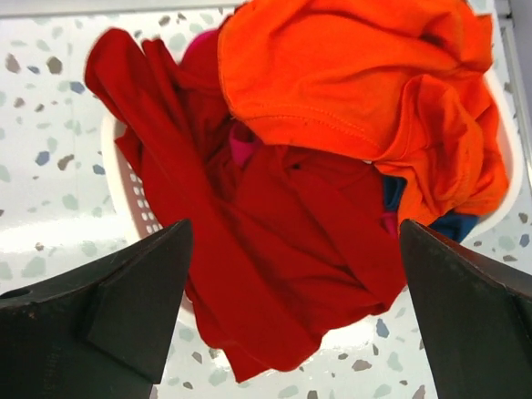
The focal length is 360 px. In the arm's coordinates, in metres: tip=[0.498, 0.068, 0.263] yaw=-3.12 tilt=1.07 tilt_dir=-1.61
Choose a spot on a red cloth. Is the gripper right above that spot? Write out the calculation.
Red cloth: at (296, 258)
Going straight down, the gripper lands at: (279, 240)
Gap right in the picture ≈ 0.013 m
Gap up in the picture ≈ -0.012 m
Picture right, in the arm's axes = (cos(yaw), sin(yaw)) = (cos(-3.12), sin(-3.12)) = (-1.000, -0.022)
Picture up, in the arm's axes = (-sin(yaw), cos(yaw)) = (0.022, -1.000)
Move = gap right × picture right + gap up × picture up = 0.013 × (-1.000, -0.022) + (-0.012) × (0.022, -1.000) = (-0.013, 0.012) m
Target = tip + move = (0.498, 0.068) + (-0.013, 0.012) = (0.485, 0.080) m
Length of the move = √((-0.013)² + 0.012²) = 0.018 m
Lined up (within 0.02 m)? 0.018 < 0.02, so yes
